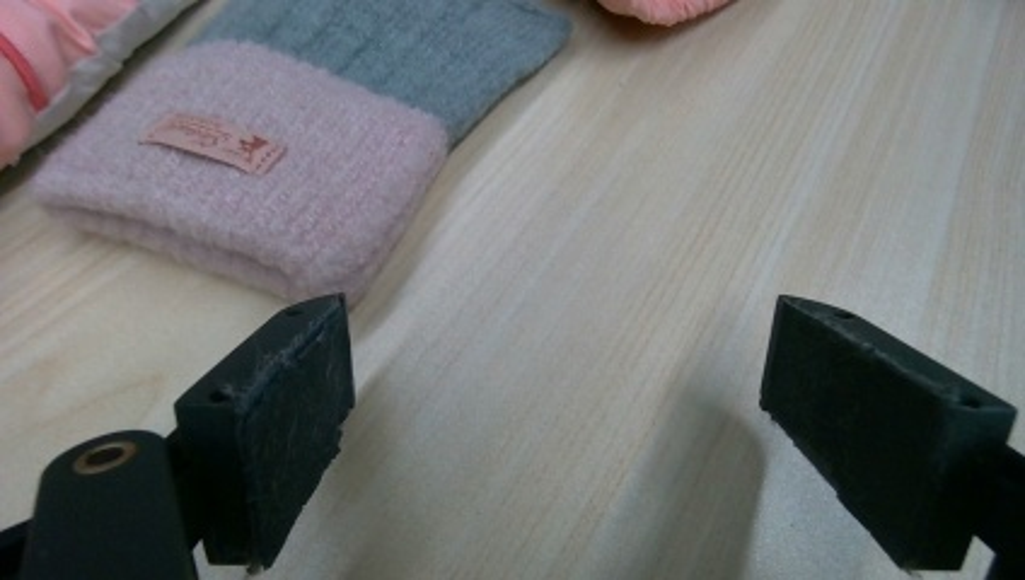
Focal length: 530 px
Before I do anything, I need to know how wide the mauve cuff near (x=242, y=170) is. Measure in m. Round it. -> 0.07 m
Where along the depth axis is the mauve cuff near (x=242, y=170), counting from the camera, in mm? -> 110 mm
